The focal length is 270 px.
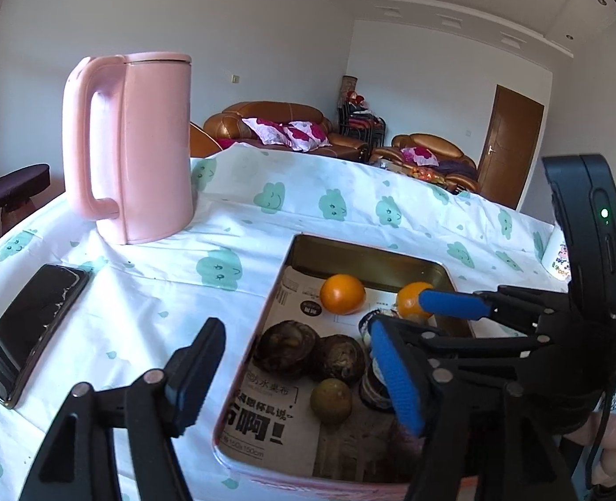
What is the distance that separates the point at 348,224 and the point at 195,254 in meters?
0.22

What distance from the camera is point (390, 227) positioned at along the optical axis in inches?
15.67

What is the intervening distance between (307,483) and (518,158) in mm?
4751

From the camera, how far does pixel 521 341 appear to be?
0.09 meters

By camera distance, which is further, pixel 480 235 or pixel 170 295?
pixel 480 235

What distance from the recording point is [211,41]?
192.3 cm

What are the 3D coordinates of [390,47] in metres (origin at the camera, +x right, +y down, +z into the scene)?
(1.434, -3.435, 3.476)

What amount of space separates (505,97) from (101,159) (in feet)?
15.74

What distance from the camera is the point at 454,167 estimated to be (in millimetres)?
3148

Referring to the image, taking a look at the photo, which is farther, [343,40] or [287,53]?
[343,40]

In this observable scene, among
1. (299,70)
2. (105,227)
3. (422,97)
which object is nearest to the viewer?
(105,227)

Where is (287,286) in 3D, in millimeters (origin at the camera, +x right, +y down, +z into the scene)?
(-18, 32, 241)

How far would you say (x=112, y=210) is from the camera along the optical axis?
0.23m

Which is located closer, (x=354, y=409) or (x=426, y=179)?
(x=354, y=409)

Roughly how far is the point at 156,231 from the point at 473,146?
4527mm

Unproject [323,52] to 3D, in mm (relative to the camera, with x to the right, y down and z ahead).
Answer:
(273, -3047, 3345)

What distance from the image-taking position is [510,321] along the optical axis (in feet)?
0.46

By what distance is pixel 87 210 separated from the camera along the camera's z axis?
7.32 inches

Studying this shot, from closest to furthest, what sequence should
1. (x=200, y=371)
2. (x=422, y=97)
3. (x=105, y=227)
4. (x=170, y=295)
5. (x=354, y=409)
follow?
1. (x=200, y=371)
2. (x=354, y=409)
3. (x=170, y=295)
4. (x=105, y=227)
5. (x=422, y=97)

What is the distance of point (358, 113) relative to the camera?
3.79 metres

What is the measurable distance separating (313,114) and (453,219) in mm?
3428

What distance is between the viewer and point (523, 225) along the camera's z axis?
1.501 feet

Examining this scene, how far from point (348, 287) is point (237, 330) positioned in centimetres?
9.4
